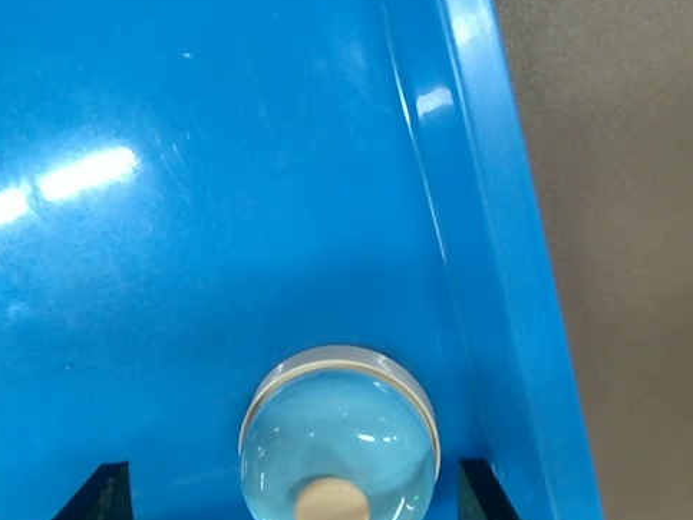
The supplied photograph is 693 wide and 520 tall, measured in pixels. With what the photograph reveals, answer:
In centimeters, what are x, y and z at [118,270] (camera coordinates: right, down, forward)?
(-7.5, 0.4, 18.1)

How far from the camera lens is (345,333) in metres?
0.181

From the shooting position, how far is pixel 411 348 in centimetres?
18.0

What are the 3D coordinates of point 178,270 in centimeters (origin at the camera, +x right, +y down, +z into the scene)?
(-5.5, 0.4, 18.0)

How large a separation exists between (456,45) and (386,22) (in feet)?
0.116

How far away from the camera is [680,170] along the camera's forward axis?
0.558 feet

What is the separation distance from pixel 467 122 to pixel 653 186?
0.072m

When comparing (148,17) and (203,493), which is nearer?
(148,17)

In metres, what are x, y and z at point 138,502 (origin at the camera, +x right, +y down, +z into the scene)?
(-0.075, 0.087, 0.195)

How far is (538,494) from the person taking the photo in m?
0.160

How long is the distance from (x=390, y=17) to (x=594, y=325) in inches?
4.49

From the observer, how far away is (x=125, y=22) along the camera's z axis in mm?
168

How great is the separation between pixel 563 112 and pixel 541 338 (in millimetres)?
70

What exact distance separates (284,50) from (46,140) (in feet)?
0.268

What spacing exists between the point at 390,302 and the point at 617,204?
0.249ft

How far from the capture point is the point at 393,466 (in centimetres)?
15.2

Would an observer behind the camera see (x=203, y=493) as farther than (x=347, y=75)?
Yes

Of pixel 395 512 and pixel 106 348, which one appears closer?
pixel 395 512

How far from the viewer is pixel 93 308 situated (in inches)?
7.21

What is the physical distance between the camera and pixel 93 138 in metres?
0.174

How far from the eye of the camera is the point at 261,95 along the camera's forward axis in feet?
0.556
